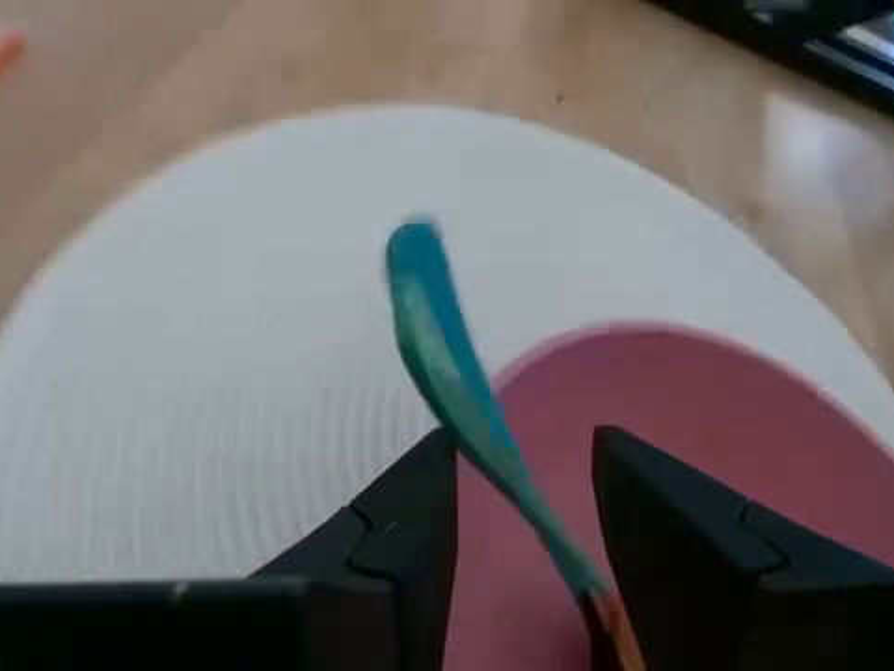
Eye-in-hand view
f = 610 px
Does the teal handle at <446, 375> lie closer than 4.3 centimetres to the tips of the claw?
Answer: yes
